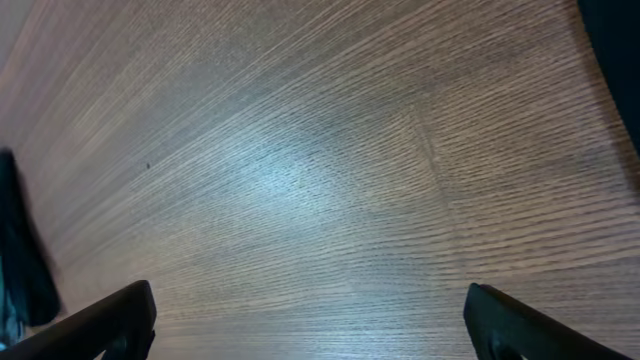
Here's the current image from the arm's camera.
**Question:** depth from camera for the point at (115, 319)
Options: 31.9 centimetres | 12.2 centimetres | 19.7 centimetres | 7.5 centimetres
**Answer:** 7.5 centimetres

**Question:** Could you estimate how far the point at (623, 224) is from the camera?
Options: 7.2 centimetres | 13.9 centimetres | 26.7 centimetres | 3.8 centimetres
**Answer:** 13.9 centimetres

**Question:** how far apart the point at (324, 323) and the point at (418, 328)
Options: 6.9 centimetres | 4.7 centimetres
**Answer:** 6.9 centimetres

